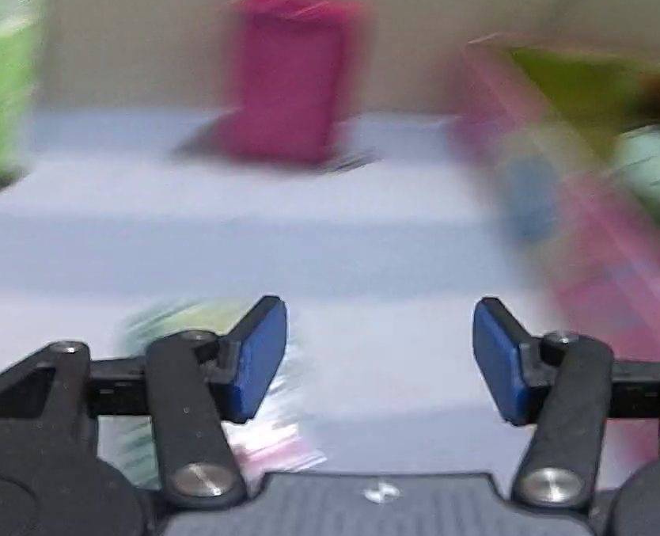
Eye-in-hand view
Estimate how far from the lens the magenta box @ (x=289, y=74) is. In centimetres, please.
roughly 31.5cm

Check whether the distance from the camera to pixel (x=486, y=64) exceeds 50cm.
no

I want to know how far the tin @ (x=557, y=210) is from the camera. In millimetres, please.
roughly 265mm

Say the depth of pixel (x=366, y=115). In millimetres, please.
roughly 413mm

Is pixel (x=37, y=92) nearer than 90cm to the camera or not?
yes

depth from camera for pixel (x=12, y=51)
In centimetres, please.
roughly 28.8cm

